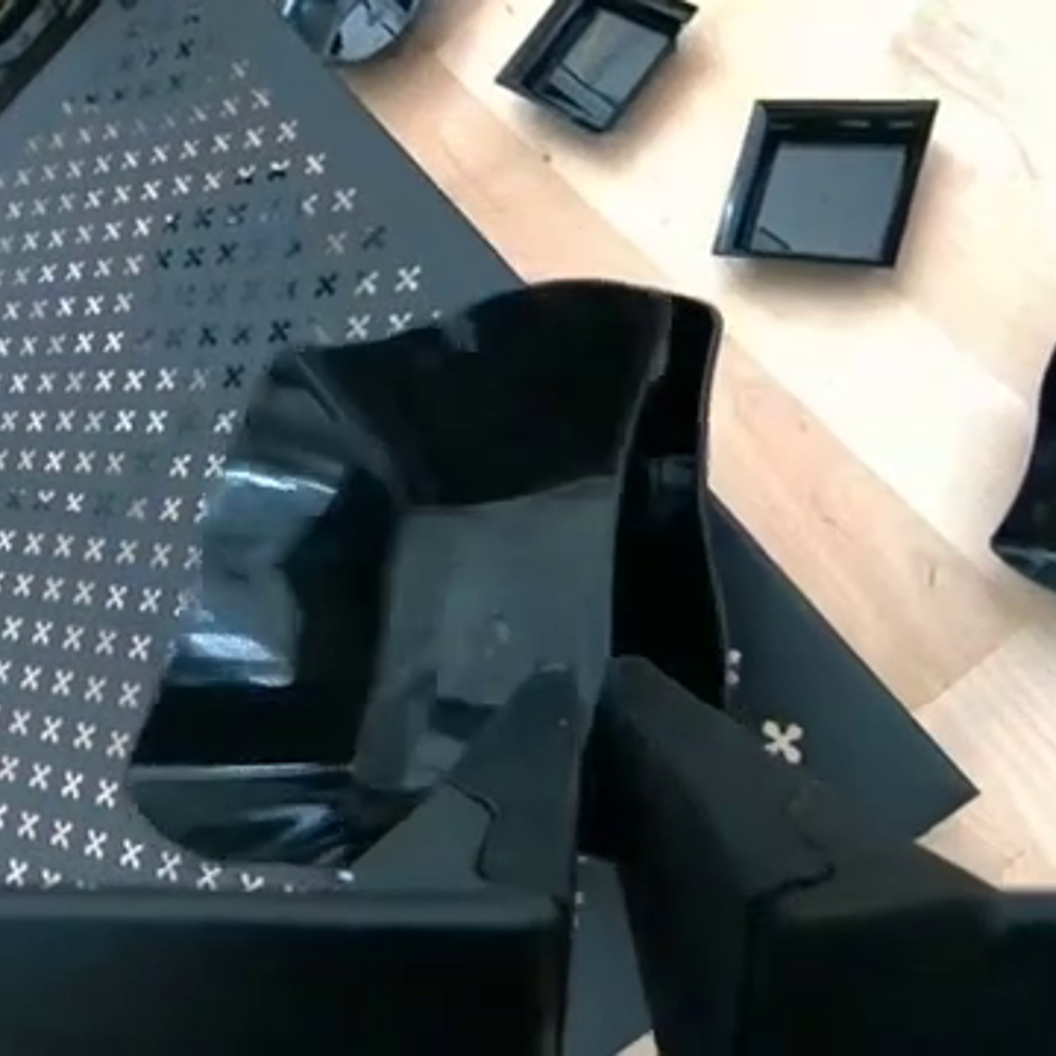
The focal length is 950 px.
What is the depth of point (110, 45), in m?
0.286
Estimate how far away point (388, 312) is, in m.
0.215
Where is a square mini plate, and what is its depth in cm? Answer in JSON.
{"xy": [819, 200], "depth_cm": 32.9}
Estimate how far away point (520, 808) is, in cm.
6.9
